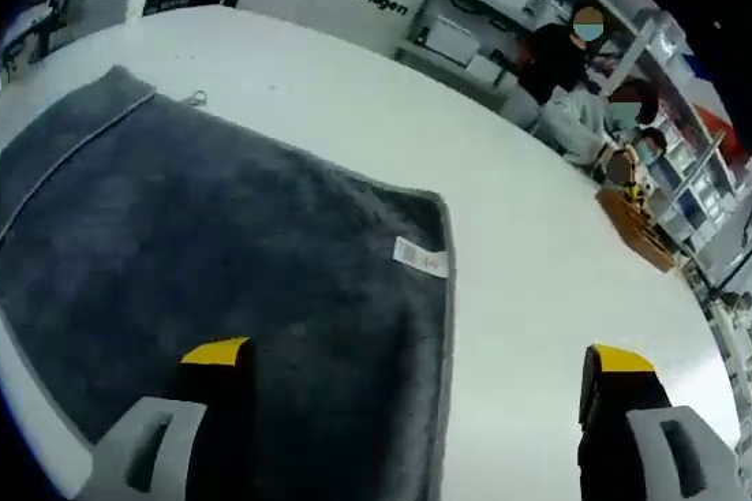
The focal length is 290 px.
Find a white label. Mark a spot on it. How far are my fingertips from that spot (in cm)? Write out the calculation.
Where the fingertips would meet: pixel (434, 333), depth ≈ 12.8 cm
White label: pixel (411, 254), depth ≈ 25.9 cm
Forward = object depth - fingertip depth = 25.9 - 12.8 = 13.1 cm
Right of the fingertips ≈ -1.0 cm
Down from the fingertips ≈ -2.0 cm
Straight-line distance = sqrt(forward^2 + right^2 + down^2) = sqrt(13.1^2 + (-1.0)^2 + (-2.0)^2) = 13.3 cm
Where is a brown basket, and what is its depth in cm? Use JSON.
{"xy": [635, 231], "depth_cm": 64.4}
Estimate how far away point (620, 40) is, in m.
1.641
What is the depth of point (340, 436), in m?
0.123
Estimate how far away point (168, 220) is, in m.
0.163
